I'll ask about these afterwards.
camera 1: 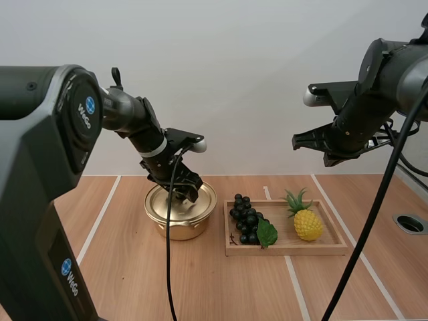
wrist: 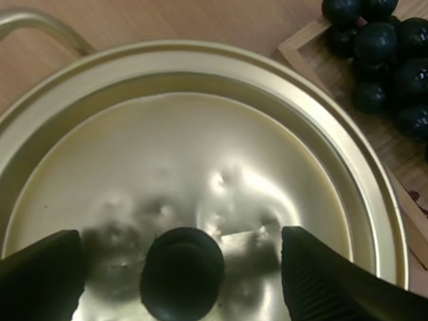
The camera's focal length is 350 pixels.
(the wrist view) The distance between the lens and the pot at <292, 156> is 14.0cm.
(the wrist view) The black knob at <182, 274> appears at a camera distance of 10.2cm.
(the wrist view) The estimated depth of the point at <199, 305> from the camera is 10.1cm.
